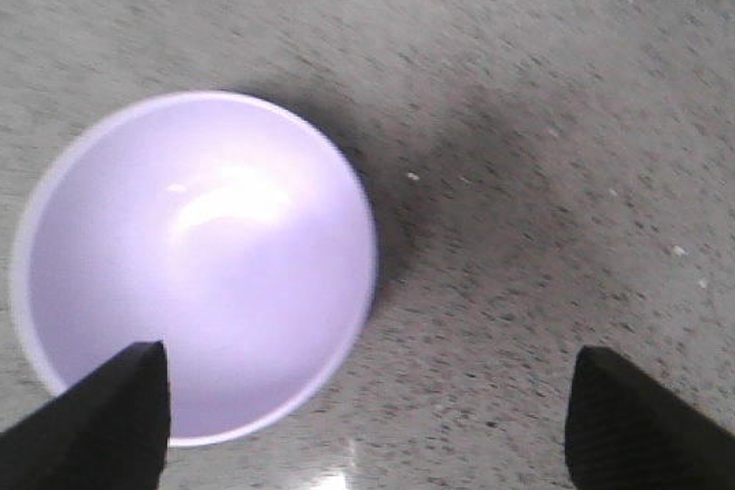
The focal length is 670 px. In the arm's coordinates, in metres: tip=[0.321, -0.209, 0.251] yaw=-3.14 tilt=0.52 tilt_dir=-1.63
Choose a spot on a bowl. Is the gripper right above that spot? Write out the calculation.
Bowl: at (203, 225)
Going straight down, the gripper lands at: (353, 354)
Error right in the image ≈ -0.062 m
Error up in the image ≈ 0.051 m
Image right, in the arm's axes = (cos(yaw), sin(yaw)) = (cos(-3.14), sin(-3.14)) = (-1.000, -0.002)
Image up, in the arm's axes = (-sin(yaw), cos(yaw)) = (0.002, -1.000)
Move = error right · image right + error up · image up = -0.062 · (-1.000, -0.002) + 0.051 · (0.002, -1.000) = (0.062, -0.051) m
New position = tip + move = (0.321, -0.209) + (0.062, -0.051) = (0.383, -0.260) m
Distance to move = √(0.062² + (-0.051)²) = 0.080 m
Lined up (within 0.02 m)? 0.080 ≥ 0.02, so no
